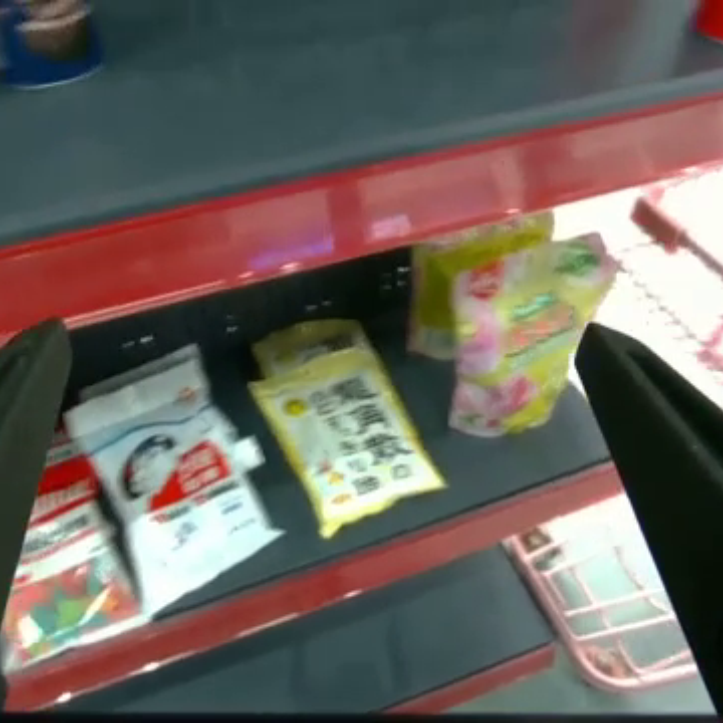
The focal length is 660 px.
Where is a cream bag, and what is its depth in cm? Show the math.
Pixel: (338, 434)
Opposite edges: (289, 464), (405, 407)
Apparent span = sqrt((405 - 289)**2 + (464 - 407)**2) = 129 px
Actual span ~ 13.7 cm
Distance = focal length * actual span / apparent span = 660 * 13.7 / 129 = 70.1 cm
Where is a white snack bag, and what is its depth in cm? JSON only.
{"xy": [171, 483], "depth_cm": 62.1}
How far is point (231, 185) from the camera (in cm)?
28.7
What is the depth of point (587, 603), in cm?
101.1
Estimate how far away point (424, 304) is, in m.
0.713
